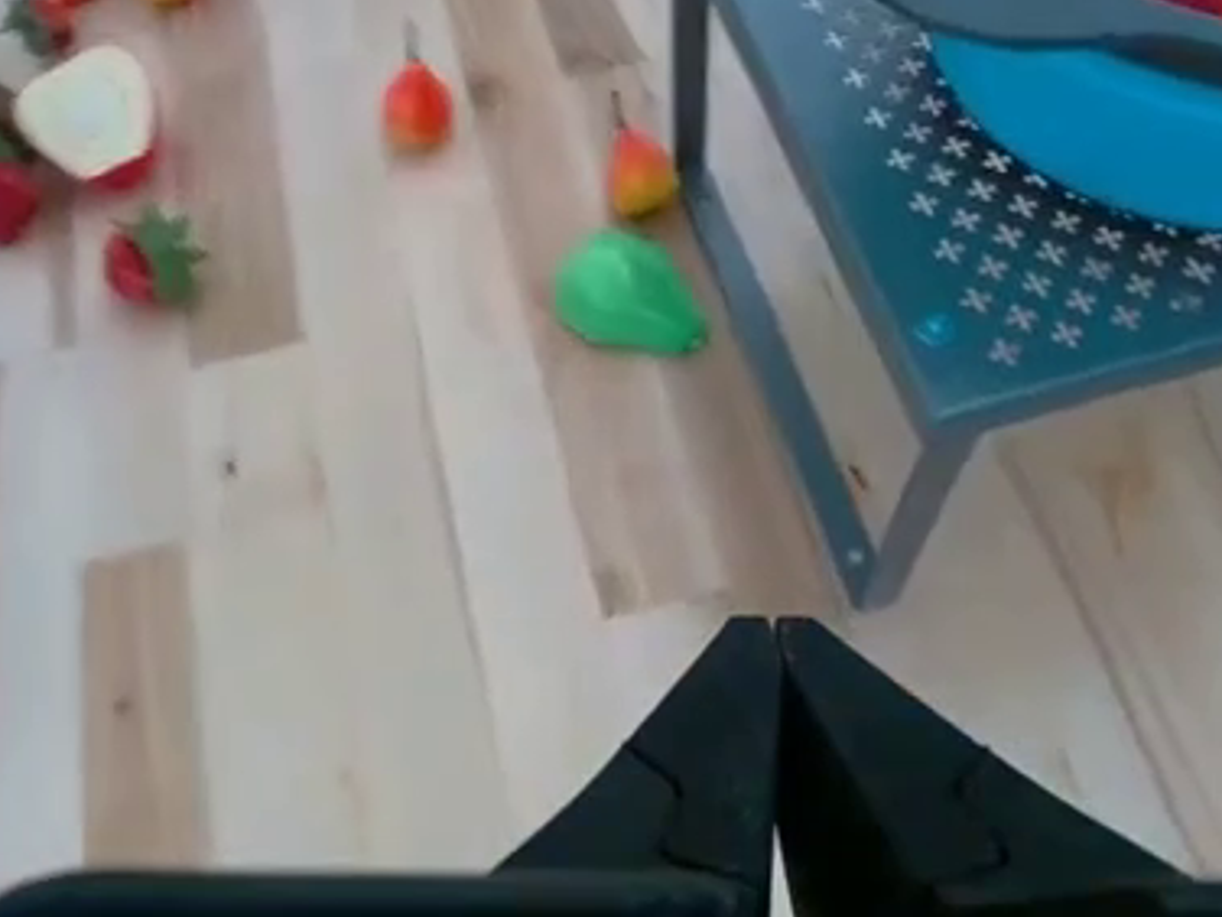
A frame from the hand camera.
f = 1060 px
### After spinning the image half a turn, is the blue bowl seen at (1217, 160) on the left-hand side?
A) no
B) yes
B)

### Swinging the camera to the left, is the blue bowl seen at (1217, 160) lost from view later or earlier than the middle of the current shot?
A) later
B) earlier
B)

